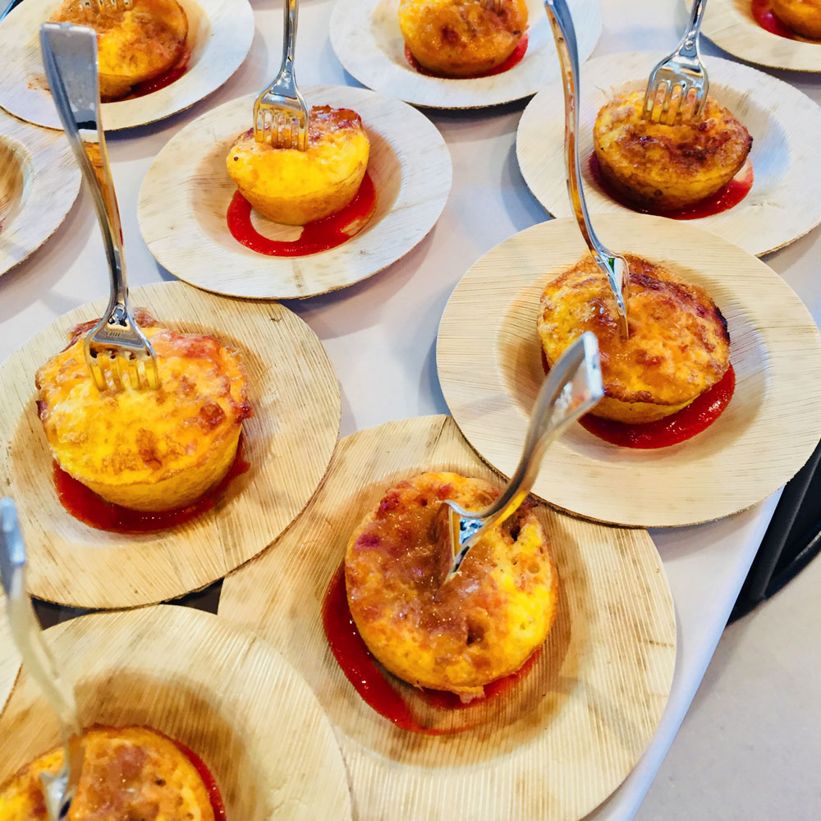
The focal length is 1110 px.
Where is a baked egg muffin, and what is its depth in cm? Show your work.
Location: (458, 607)
Opposite edges: (366, 515), (527, 657)
Size in the image = √((527 - 366)² + (657 - 515)²) = 215 px
Actual size ≈ 5.8 cm
Depth = focal length × actual size / size in the image = 1110 × 5.8 / 215 = 29.9 cm
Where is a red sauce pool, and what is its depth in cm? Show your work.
Location: (374, 675)
Opposite edges: (322, 622), (468, 727)
Size in the image = √((468 - 322)² + (727 - 622)²) = 180 px
Actual size ≈ 5.0 cm
Depth = focal length × actual size / size in the image = 1110 × 5.0 / 180 = 30.8 cm
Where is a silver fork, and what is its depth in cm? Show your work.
Location: (92, 158)
Opposite edges: (65, 23), (134, 387)
Size in the image = √((134 - 65)² + (387 - 23)²) = 370 px
Actual size ≈ 9.6 cm
Depth = focal length × actual size / size in the image = 1110 × 9.6 / 370 = 28.8 cm
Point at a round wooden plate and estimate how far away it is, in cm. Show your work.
Location: (255, 275)
Opposite edges: (139, 226), (450, 174)
Size in the image = √((450 - 139)² + (226 - 174)²) = 315 px
Actual size ≈ 11.2 cm
Depth = focal length × actual size / size in the image = 1110 × 11.2 / 315 = 39.5 cm
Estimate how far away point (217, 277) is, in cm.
37.0
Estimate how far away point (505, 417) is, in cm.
33.8
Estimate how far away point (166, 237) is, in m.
0.382
